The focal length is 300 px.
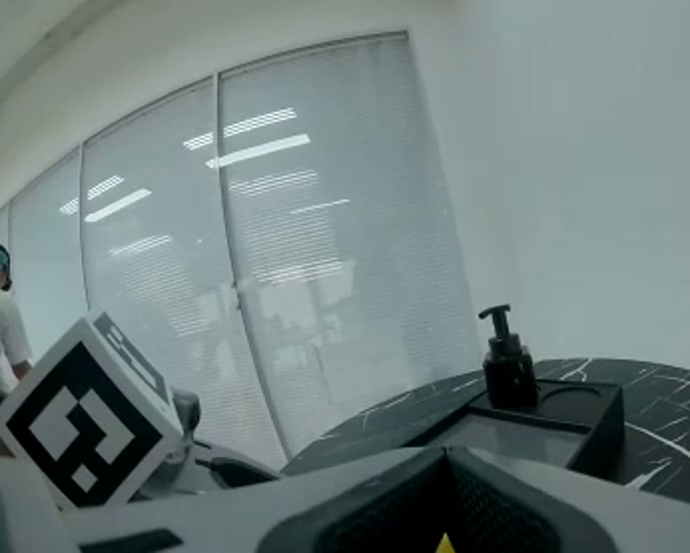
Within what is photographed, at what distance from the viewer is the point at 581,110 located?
57.0 cm

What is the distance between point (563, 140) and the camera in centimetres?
67.9

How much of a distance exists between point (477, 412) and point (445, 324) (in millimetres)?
1033

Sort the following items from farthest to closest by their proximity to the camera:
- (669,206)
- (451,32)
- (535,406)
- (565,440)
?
1. (451,32)
2. (669,206)
3. (535,406)
4. (565,440)

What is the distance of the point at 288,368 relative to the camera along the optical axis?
4.974ft

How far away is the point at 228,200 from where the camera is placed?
1.610 metres

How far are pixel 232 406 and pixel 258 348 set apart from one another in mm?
361

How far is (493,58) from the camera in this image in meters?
1.042

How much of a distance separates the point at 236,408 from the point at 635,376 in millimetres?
1716

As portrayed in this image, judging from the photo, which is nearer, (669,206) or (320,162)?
(669,206)

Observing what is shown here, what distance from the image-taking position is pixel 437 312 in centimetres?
137.2

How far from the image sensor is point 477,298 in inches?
51.45

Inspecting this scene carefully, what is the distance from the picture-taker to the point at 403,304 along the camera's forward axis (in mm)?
1408

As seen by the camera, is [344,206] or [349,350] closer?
[349,350]

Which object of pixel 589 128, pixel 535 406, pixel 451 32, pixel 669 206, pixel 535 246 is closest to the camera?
pixel 535 406

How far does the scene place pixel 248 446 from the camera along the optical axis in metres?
1.556

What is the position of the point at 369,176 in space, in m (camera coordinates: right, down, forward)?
(0.105, -0.484, 1.462)

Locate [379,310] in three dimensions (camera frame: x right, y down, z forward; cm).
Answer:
(16.0, 16.0, 143.1)

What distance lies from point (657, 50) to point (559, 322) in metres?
0.854

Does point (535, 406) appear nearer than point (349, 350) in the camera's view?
Yes

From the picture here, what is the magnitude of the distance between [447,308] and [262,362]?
0.959 meters

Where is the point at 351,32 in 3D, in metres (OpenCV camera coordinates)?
(-0.057, -1.352, 1.501)

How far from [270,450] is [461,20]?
8.252ft
